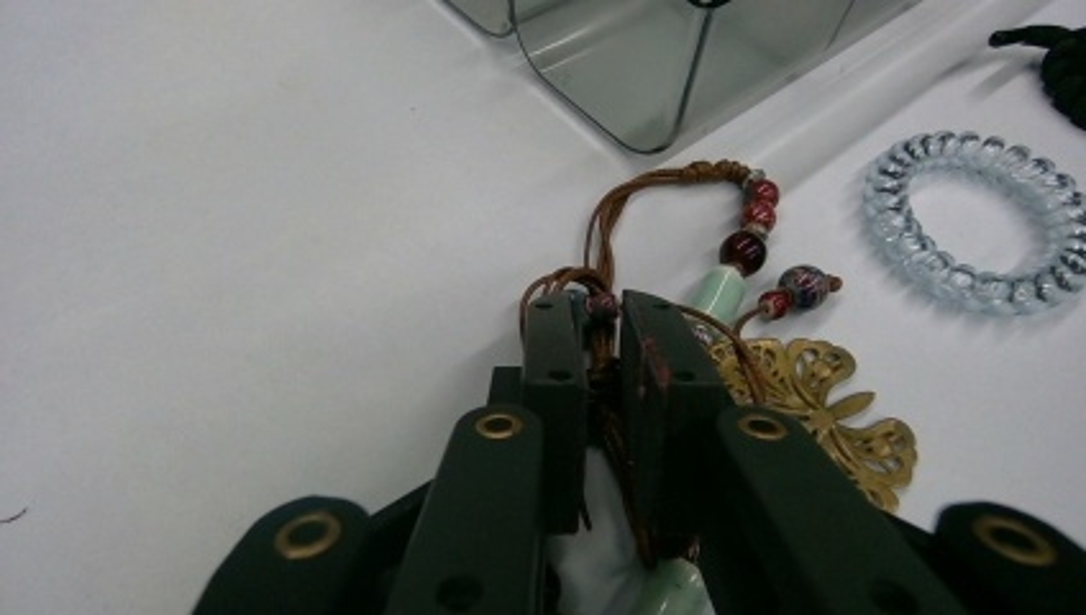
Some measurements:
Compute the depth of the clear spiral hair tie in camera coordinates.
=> 13.0 cm.
